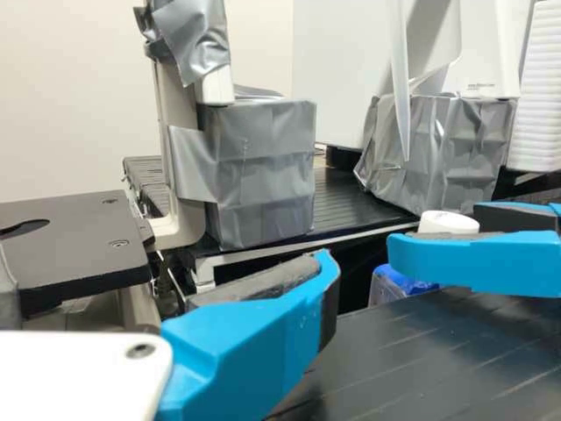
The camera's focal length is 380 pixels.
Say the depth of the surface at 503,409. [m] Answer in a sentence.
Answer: As far as I can tell, the surface at 503,409 is 0.160m from the camera.
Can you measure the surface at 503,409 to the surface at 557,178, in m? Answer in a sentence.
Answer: The surface at 503,409 and the surface at 557,178 are 0.461m apart.
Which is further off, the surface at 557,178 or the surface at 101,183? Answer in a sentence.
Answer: Out of the surface at 557,178 and the surface at 101,183, the one further from the camera is the surface at 101,183.
